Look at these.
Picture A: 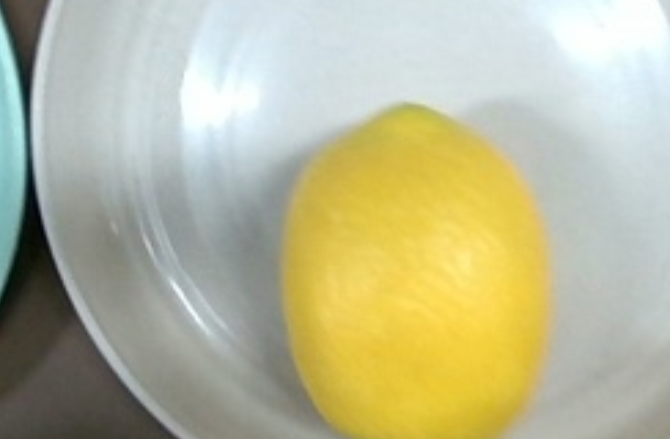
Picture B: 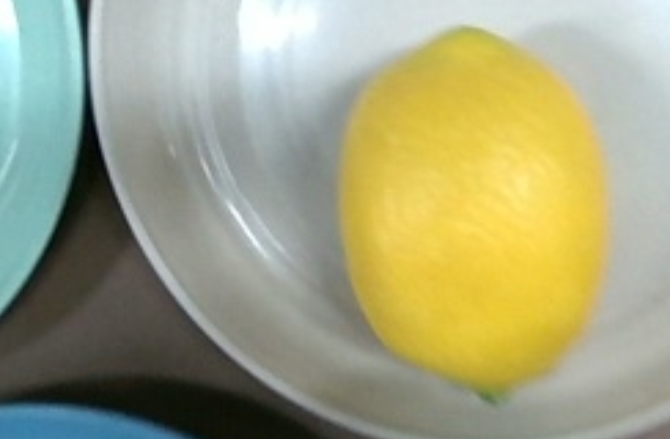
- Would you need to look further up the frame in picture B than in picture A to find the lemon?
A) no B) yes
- B
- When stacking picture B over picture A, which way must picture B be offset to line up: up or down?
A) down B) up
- A
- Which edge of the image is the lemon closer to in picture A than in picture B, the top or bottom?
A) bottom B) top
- A
